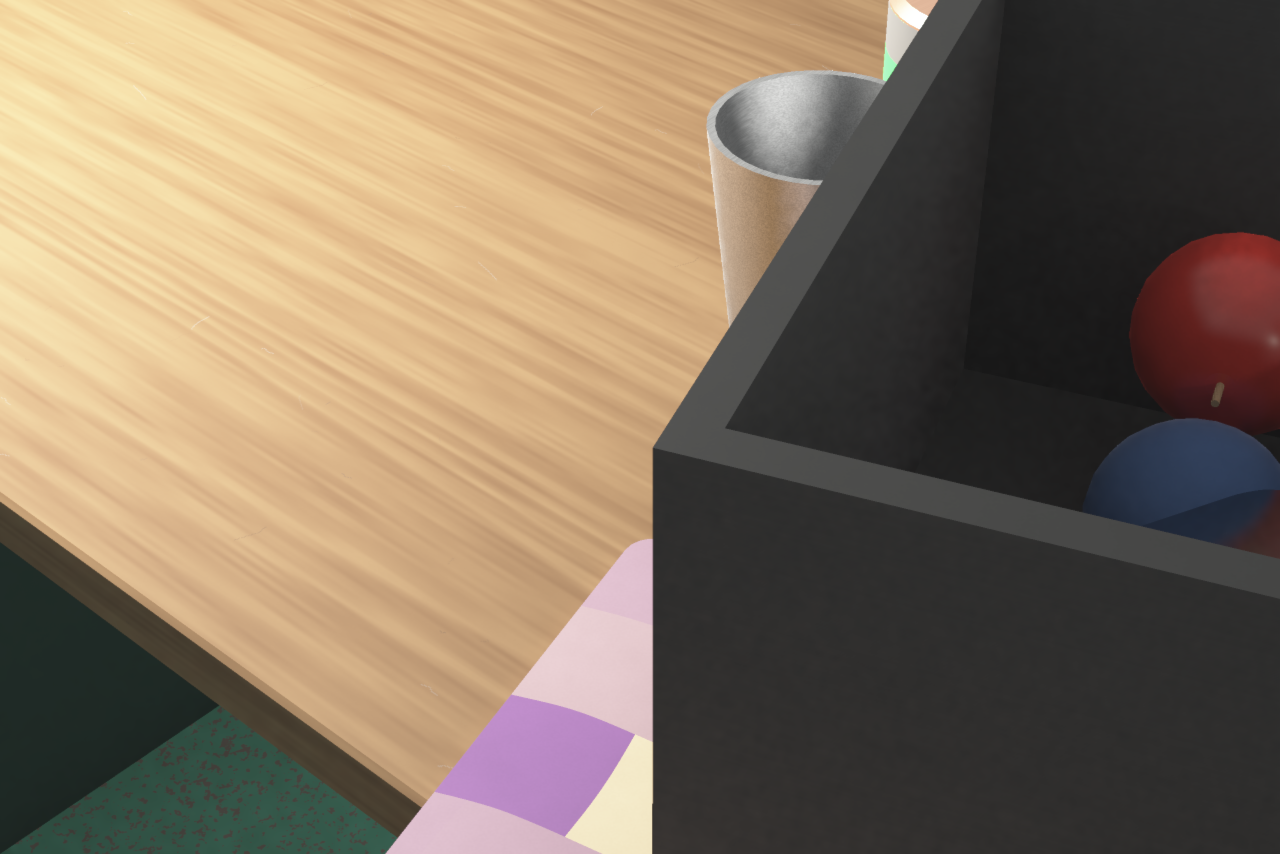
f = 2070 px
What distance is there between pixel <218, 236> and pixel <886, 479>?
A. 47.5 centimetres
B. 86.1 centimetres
A
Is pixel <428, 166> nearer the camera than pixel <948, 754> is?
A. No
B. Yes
A
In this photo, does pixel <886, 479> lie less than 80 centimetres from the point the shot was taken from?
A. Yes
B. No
A
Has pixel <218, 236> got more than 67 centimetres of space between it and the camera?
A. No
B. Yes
B
